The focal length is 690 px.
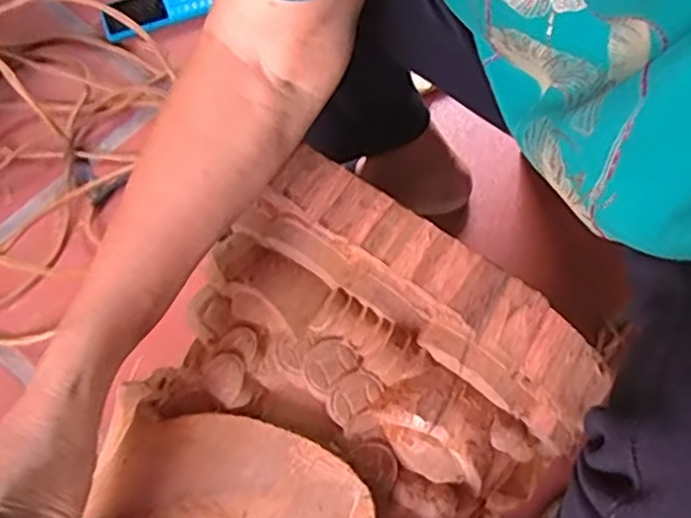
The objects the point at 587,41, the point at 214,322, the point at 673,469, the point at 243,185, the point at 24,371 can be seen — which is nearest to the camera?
the point at 673,469

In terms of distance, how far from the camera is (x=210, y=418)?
16.80 inches

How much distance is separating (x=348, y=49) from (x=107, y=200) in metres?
0.396

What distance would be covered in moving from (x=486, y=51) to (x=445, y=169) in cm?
25.7

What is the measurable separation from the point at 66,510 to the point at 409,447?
0.184 m

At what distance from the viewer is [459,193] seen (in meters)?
0.661

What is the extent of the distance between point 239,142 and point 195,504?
0.694 ft

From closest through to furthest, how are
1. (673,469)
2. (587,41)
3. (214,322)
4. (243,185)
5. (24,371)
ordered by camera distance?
(673,469) < (587,41) < (243,185) < (214,322) < (24,371)

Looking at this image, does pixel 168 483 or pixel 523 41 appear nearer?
pixel 523 41

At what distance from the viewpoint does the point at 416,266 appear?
432mm

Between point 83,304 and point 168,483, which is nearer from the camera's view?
point 83,304

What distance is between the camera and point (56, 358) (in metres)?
0.372

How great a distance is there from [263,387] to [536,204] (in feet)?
1.233

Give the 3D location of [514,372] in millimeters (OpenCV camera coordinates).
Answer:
(105, 70, 418)

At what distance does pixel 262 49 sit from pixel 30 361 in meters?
0.423

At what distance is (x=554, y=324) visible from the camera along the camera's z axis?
42.4cm

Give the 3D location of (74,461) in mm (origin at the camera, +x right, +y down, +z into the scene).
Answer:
(-134, 102, 364)

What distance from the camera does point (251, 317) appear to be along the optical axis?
45.5 cm

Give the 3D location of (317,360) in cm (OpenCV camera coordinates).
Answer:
(-1.6, 6.2, 42.9)

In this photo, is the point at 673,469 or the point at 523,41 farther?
the point at 523,41

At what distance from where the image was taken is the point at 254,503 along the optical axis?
409 millimetres

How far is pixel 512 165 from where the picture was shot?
0.702 meters

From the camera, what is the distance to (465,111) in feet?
2.418
